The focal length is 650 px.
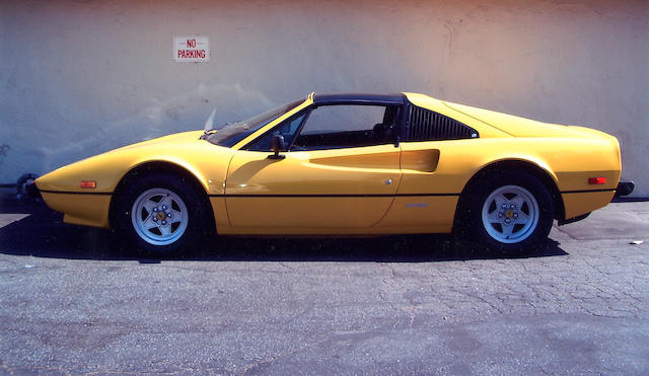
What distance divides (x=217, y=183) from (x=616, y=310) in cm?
292

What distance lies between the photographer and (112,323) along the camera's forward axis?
3773 mm

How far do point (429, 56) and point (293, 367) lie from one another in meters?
5.33

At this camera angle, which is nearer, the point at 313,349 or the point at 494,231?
the point at 313,349

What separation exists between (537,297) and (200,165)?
8.73 ft

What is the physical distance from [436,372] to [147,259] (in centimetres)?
273

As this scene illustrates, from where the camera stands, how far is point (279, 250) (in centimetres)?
539

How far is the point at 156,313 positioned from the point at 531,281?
257cm

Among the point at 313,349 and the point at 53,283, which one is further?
the point at 53,283

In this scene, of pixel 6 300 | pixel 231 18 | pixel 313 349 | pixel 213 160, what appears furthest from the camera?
pixel 231 18

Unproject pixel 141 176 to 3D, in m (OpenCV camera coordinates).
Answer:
(-1.45, -0.09, 5.12)

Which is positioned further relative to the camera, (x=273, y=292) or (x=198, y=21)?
(x=198, y=21)

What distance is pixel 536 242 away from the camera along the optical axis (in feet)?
17.1

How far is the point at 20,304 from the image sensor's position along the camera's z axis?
13.3 feet

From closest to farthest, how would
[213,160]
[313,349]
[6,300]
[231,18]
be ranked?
[313,349] → [6,300] → [213,160] → [231,18]

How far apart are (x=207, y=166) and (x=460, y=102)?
3.84 meters

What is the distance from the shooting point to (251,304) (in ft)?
13.5

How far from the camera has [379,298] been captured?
4227 mm

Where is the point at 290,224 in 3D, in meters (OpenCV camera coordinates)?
(-0.27, 0.29, 5.07)

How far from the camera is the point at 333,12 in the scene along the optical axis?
7.68 m

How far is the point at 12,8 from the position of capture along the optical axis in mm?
7703

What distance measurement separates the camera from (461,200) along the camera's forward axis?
514cm

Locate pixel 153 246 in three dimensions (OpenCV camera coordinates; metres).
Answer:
(-1.35, 0.46, 5.11)
